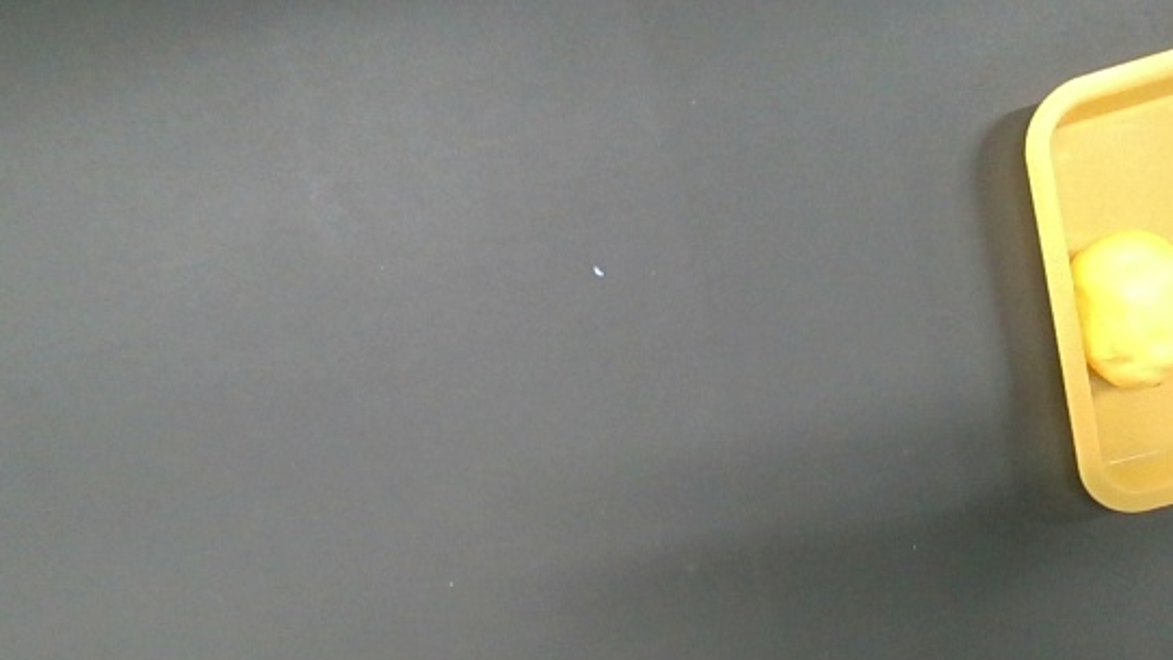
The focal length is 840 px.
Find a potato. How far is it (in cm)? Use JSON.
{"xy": [1137, 308], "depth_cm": 47.0}
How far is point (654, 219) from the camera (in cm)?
51.8
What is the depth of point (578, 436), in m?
0.54
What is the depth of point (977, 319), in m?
0.53
